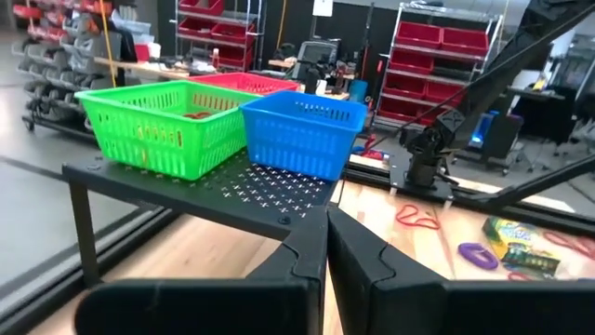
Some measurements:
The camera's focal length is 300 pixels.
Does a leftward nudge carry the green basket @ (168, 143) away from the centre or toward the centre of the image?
Away from the centre.
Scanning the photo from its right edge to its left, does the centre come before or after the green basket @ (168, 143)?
Before.
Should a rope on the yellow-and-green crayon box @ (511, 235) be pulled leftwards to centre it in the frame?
Yes.
